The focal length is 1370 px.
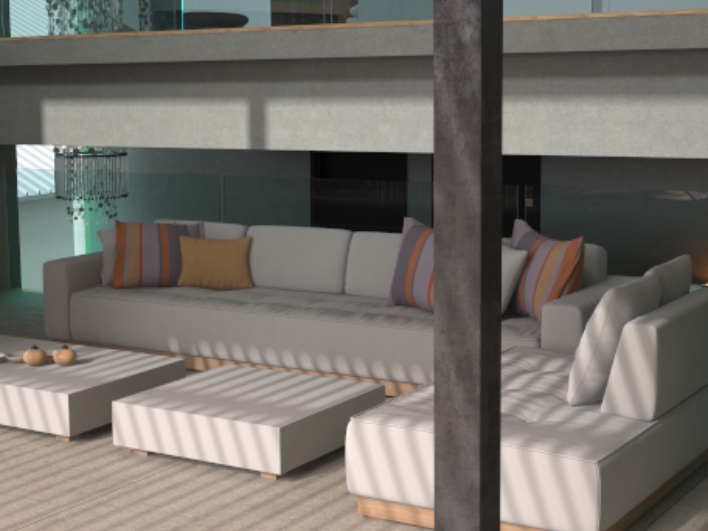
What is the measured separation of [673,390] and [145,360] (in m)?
2.76

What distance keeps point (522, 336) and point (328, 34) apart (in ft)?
7.76

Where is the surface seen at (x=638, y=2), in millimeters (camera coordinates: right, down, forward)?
(1494, -1390, 7383)

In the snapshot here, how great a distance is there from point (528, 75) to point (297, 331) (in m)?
1.97

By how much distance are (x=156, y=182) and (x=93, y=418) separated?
3.76 meters

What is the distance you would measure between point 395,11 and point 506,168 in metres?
2.17

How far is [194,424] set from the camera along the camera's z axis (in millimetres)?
5874

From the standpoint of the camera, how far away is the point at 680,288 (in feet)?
19.2

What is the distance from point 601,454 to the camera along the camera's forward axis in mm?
4840

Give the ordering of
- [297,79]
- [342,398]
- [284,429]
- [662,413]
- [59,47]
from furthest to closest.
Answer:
[59,47], [297,79], [342,398], [284,429], [662,413]

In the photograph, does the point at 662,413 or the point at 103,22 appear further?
the point at 103,22

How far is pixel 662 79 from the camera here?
24.5 feet

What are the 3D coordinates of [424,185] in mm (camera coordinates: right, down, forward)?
(445, -511, 8818)

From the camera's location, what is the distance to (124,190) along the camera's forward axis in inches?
396

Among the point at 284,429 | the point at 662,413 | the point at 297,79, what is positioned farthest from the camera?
the point at 297,79

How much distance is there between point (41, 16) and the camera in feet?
31.1

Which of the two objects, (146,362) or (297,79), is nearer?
(146,362)

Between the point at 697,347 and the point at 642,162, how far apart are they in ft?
12.6

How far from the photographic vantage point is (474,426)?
3.35 m

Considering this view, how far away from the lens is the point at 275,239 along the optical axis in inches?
327

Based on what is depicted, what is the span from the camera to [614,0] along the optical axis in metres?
7.45

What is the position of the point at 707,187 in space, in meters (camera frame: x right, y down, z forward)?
(2.27, -0.51, 9.11)

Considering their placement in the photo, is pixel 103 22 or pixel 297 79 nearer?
pixel 297 79
